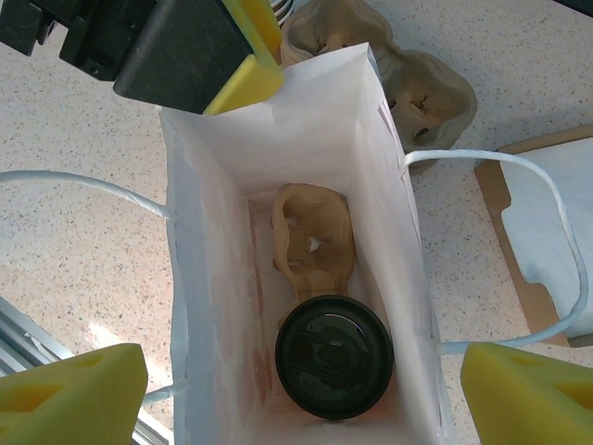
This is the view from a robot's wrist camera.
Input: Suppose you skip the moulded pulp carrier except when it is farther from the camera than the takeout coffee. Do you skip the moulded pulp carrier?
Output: No
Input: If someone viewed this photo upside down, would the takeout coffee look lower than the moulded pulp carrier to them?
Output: No
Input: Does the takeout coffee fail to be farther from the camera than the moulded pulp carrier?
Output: Yes
